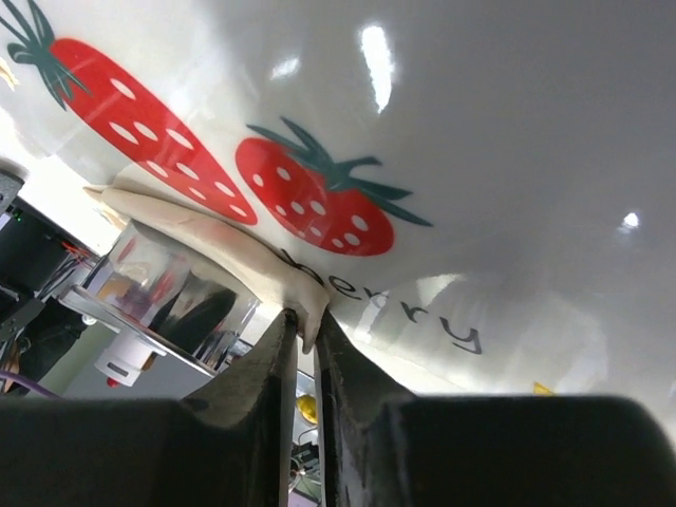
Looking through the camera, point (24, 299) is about 0.41 m away.
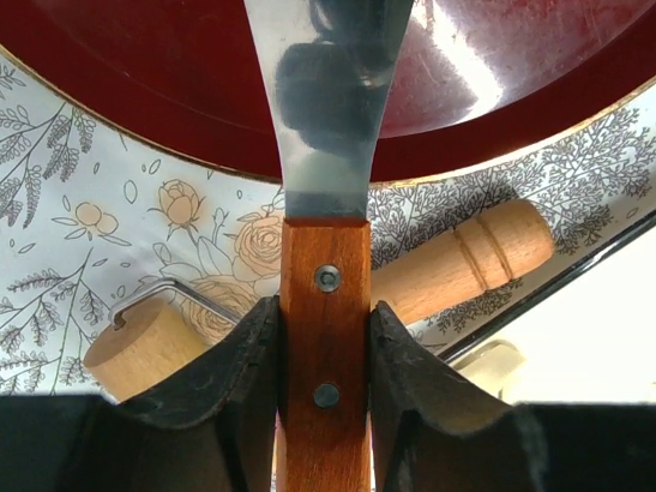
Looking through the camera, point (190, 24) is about 0.18 m away.
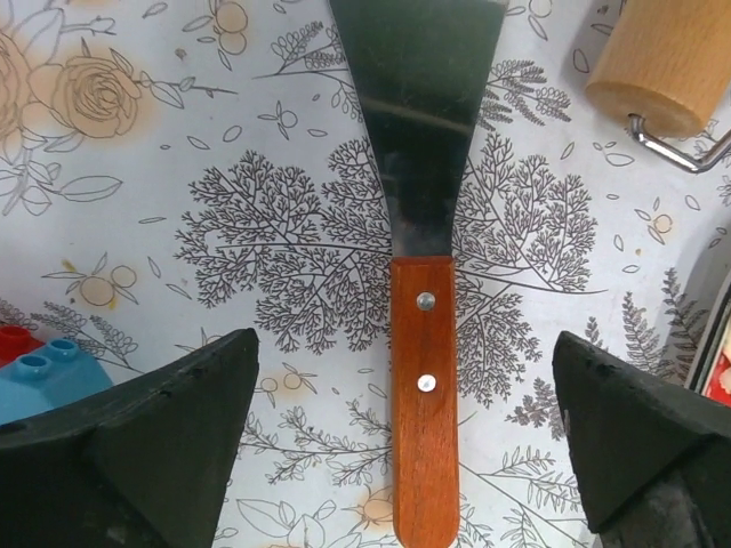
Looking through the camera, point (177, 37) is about 0.17 m away.
